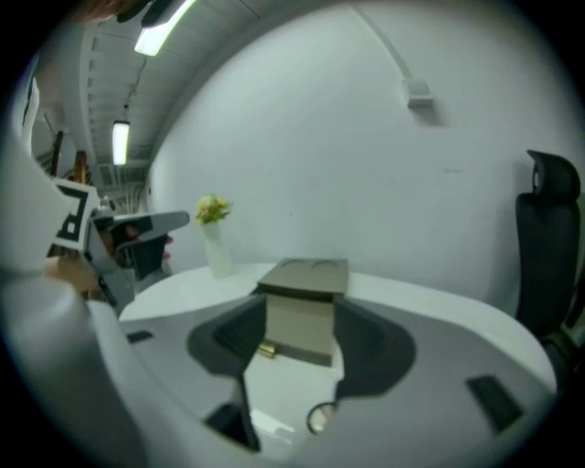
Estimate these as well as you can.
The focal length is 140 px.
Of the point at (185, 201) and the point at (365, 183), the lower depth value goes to the point at (365, 183).
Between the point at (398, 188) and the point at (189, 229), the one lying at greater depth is the point at (189, 229).
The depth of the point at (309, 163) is 0.470 meters.
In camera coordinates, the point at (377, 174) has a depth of 0.374 meters.
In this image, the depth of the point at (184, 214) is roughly 0.172 meters.
